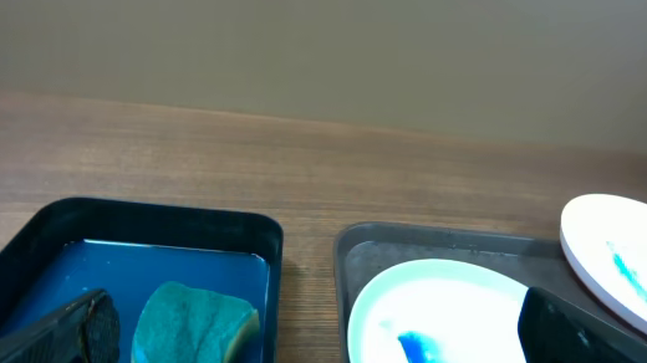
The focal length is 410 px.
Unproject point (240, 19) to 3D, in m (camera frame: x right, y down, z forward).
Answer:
(-0.109, -0.213, 0.521)

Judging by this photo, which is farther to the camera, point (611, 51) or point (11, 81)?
point (611, 51)

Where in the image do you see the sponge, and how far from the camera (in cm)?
(195, 335), 24.6 cm

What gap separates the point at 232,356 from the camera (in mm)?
248

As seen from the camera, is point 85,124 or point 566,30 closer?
point 85,124

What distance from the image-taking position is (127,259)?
0.326m

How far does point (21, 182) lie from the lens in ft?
1.280

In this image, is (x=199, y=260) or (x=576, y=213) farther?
(x=576, y=213)

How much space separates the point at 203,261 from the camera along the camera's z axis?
0.335 m

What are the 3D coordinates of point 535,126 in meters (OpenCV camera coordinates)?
(0.345, -0.090, 0.654)

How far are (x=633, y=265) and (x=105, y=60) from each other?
2.181ft

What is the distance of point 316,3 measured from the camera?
51.8 centimetres

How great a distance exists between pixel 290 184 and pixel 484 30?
1.164 feet

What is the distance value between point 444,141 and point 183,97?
39.6cm

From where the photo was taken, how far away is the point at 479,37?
0.564m

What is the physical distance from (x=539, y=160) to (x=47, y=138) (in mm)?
668

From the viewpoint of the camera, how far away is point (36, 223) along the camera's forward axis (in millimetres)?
295

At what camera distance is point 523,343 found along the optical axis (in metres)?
0.095
